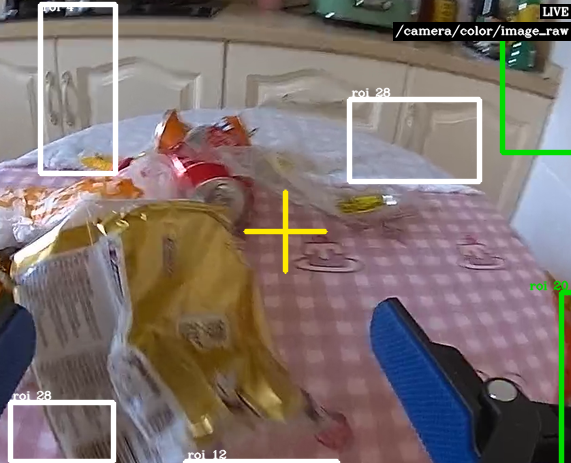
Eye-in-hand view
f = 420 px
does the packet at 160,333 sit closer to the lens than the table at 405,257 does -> yep
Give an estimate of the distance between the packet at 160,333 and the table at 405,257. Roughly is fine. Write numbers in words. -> twenty-five centimetres
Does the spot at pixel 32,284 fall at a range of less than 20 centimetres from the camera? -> yep
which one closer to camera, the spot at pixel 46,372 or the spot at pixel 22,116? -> the spot at pixel 46,372
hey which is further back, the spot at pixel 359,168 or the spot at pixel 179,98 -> the spot at pixel 179,98
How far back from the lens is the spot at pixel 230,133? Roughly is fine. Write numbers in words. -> thirty-nine centimetres
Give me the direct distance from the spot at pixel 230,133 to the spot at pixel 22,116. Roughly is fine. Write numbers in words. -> eighty-two centimetres
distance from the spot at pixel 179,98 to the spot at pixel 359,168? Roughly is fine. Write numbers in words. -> fifty-six centimetres
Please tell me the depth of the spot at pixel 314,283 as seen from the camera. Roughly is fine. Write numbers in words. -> thirty-one centimetres
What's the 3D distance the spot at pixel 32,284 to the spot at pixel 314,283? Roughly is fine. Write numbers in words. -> twenty centimetres
